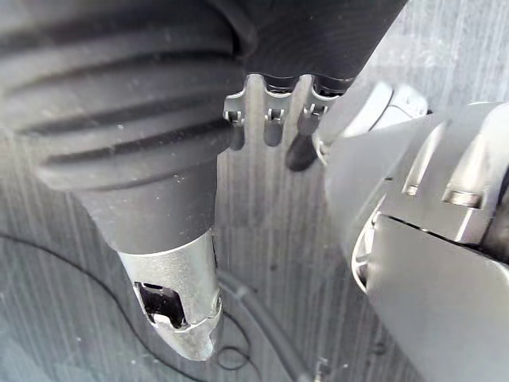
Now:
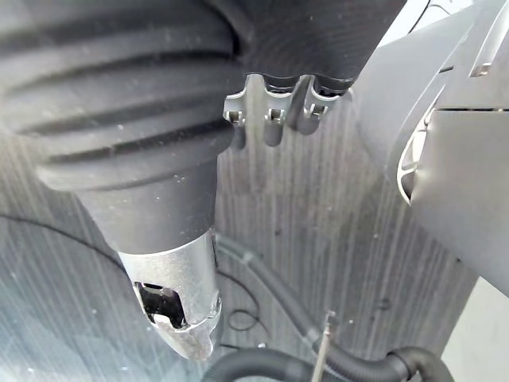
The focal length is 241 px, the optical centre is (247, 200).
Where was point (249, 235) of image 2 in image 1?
[244, 269]
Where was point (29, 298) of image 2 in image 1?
[14, 320]
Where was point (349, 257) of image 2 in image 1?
[344, 297]
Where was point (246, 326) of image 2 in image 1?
[235, 365]
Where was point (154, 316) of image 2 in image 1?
on the gripper
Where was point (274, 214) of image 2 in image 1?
[271, 249]
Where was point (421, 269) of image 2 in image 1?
hidden
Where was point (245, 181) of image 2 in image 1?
[243, 214]
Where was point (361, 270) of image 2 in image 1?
[356, 311]
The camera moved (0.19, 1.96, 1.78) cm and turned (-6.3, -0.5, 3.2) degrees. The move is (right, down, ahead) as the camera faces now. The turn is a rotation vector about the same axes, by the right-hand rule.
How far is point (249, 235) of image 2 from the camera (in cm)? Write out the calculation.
In image 1: (244, 269)
Lens distortion: small
With the camera's turn undone = (244, 269) rotated by (6.3, 0.5, -3.2) degrees = (249, 241)
Parallax in y = 241 - 235 = 6 px, too small to triangulate
Depth: about 75.5 cm
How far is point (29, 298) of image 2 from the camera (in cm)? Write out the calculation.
In image 1: (14, 320)
Lens distortion: small
With the camera's turn undone = (14, 320) rotated by (6.3, 0.5, -3.2) degrees = (35, 300)
Parallax in x = 35 - 29 = 6 px, too small to triangulate
Depth: about 97.5 cm
